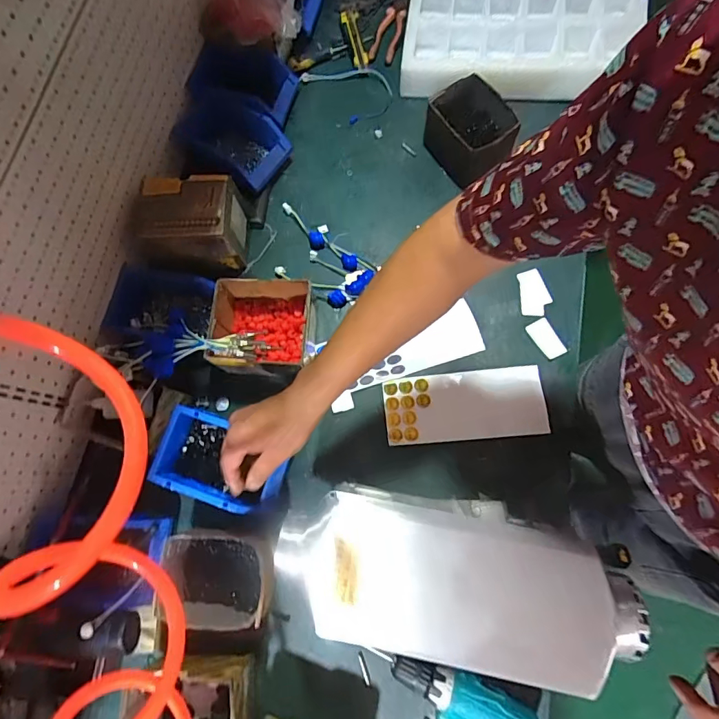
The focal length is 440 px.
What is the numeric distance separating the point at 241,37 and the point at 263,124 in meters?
0.164

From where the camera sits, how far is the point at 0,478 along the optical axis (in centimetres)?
54.9

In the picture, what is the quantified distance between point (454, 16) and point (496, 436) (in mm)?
826

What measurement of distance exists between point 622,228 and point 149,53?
2.437ft

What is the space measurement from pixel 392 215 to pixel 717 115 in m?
0.627

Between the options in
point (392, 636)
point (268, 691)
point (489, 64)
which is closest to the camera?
point (392, 636)

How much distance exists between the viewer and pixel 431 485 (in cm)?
68.4

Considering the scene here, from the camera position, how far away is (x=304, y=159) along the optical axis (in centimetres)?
83.0

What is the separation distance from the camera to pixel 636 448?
21.06 inches

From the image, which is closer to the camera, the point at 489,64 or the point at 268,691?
the point at 268,691

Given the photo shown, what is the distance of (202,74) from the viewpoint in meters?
0.804

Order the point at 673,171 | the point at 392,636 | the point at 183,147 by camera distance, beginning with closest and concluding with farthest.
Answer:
the point at 673,171, the point at 392,636, the point at 183,147

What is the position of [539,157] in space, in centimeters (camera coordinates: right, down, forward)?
(12.2, -13.9, 30.0)

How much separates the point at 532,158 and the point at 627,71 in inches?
3.01

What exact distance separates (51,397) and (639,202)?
0.713m

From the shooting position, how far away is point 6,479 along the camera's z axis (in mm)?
557

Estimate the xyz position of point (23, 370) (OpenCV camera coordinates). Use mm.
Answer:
(-441, 14, 548)

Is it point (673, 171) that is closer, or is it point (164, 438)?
point (673, 171)

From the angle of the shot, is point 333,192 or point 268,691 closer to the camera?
point 268,691

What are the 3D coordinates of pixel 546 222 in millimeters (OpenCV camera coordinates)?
(132, -98, 314)

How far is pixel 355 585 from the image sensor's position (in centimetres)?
45.6

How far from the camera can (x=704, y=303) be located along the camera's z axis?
253 mm

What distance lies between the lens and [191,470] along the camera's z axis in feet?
2.201
